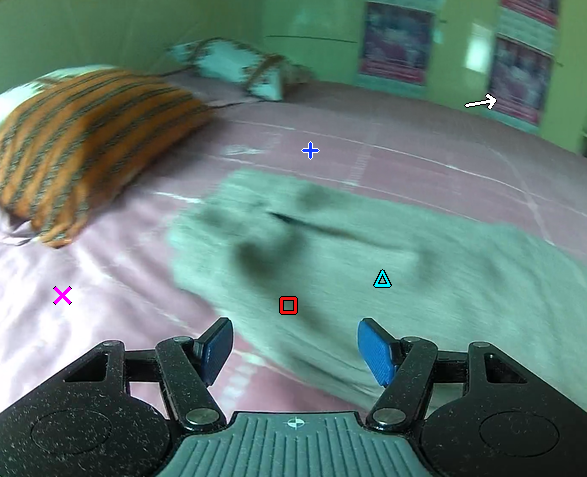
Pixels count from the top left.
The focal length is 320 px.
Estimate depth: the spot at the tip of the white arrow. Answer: 136.6 cm
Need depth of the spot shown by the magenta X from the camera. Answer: 19.7 cm
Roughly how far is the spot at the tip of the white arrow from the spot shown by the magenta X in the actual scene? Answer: 189.0 cm
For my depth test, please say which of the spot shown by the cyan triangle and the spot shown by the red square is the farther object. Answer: the spot shown by the cyan triangle
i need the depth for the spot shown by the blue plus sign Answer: 45.7 cm
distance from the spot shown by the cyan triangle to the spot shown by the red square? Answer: 7.4 cm
